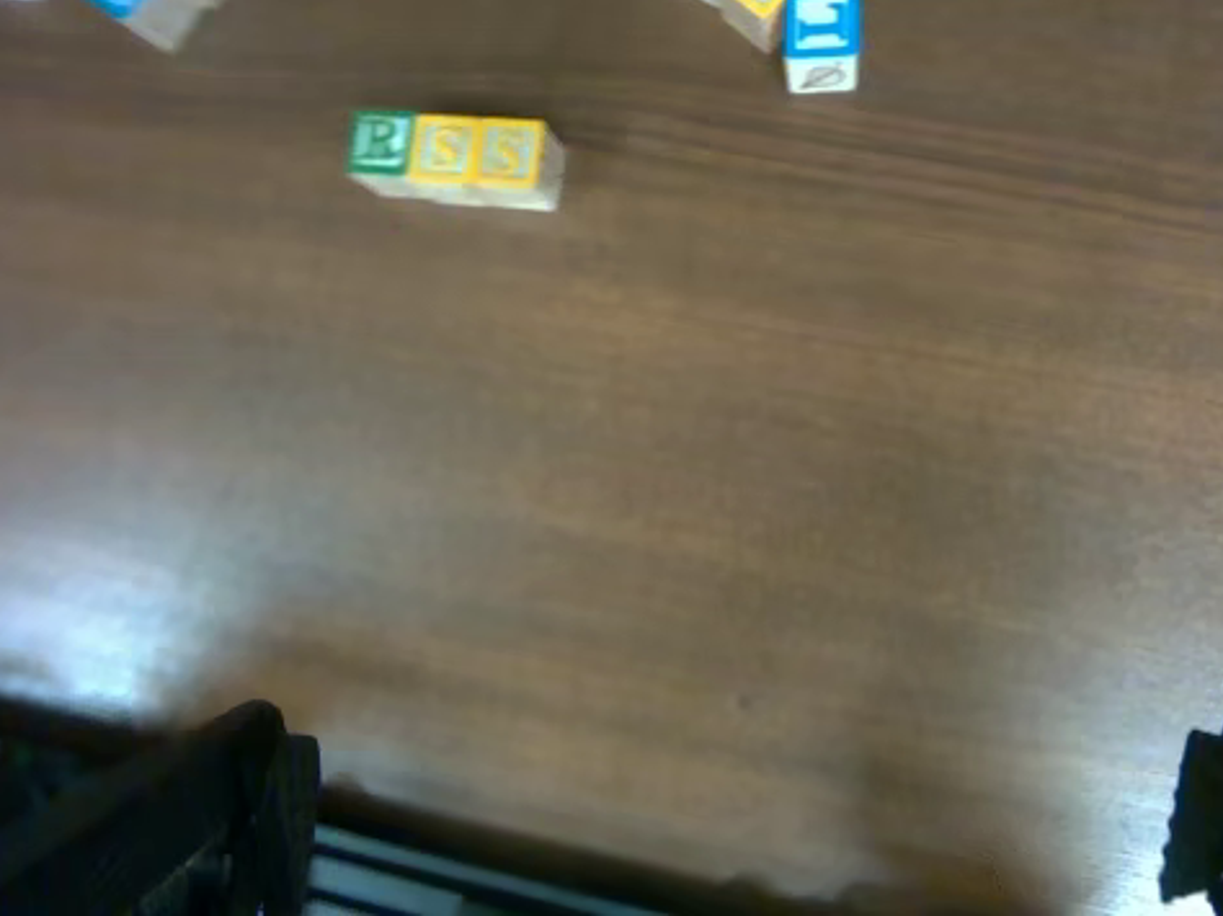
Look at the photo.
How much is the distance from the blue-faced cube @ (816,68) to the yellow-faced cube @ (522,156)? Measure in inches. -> 5 inches
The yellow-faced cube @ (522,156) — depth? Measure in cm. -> 37 centimetres
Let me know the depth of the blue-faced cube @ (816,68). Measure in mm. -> 361 millimetres
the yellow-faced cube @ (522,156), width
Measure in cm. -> 4 centimetres
